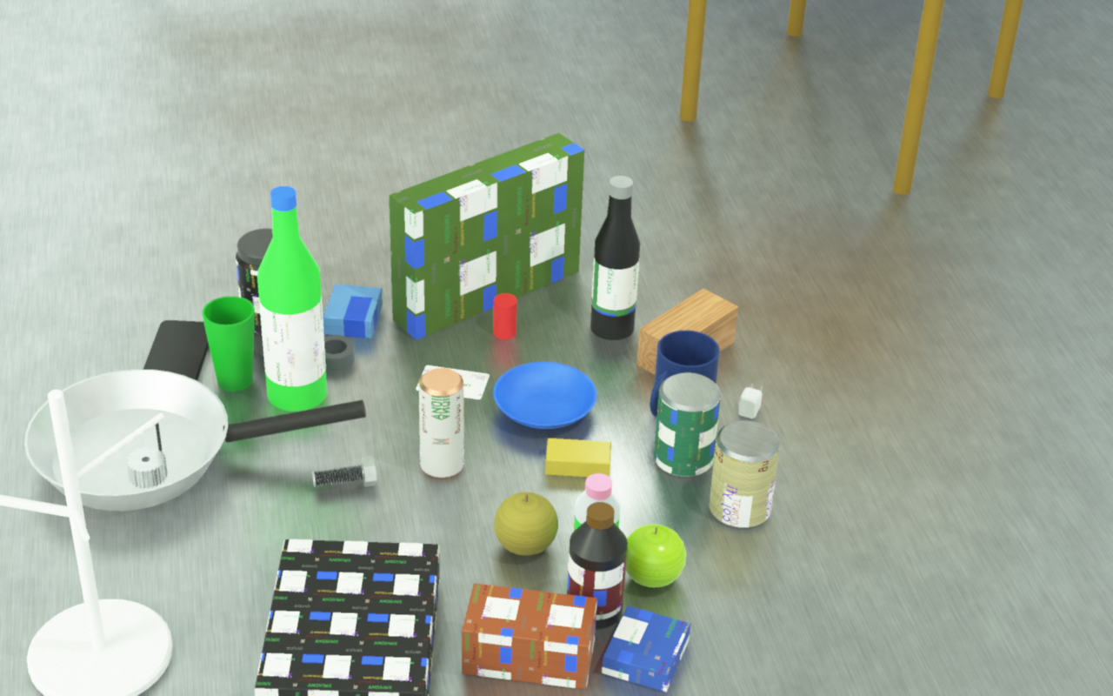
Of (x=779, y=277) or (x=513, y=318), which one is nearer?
(x=513, y=318)

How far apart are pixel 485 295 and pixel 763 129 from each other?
0.68 m

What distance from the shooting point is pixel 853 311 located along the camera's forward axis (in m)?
2.46

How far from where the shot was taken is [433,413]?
6.859ft

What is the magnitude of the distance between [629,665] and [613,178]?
2.245 ft

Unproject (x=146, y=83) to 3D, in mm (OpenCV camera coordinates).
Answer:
(-677, -437, 2926)

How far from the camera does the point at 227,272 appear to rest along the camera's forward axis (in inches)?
98.10

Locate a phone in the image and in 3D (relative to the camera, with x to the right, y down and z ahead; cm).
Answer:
(179, 348), at (-49.6, 0.1, 233.3)

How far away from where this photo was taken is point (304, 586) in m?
1.92

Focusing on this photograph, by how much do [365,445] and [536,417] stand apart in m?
0.22

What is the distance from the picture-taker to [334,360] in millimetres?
2310

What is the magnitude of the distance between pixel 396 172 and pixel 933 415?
0.92 metres

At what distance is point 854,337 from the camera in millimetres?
2415

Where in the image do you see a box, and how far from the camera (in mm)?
[352, 311], 2377 mm

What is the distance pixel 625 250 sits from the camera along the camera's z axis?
2.31 m

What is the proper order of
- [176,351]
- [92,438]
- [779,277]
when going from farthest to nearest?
[779,277], [176,351], [92,438]

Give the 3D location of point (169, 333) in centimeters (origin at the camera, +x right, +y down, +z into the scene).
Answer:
(-51.4, -1.9, 235.9)

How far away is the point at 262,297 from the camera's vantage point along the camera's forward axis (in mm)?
2164

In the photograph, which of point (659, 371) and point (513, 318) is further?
point (513, 318)
